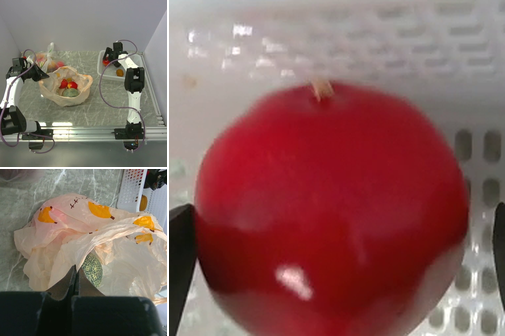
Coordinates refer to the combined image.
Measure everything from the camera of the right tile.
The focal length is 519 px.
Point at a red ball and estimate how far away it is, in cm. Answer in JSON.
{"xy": [325, 192], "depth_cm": 11.7}
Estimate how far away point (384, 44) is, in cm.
10.7
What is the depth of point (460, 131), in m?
0.171
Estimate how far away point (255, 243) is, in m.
0.119
